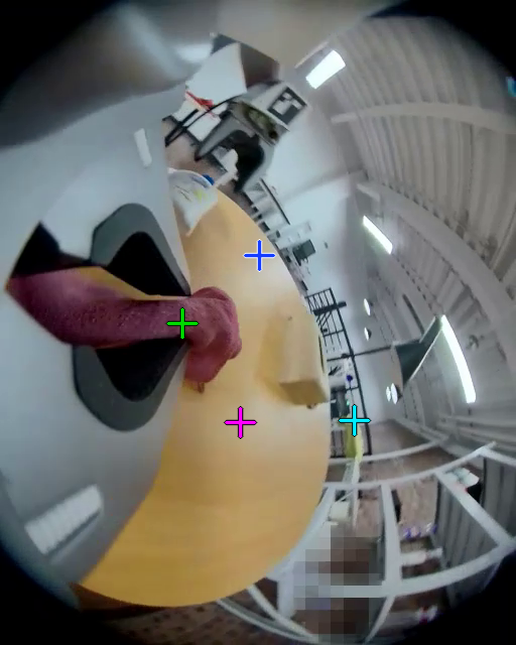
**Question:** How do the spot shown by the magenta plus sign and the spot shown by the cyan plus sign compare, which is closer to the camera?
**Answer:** The spot shown by the magenta plus sign, I think.

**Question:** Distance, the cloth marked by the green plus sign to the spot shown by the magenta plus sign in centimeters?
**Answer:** Looks like 16.0 centimeters.

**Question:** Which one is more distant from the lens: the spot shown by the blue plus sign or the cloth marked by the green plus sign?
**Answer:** The spot shown by the blue plus sign lies farther out.

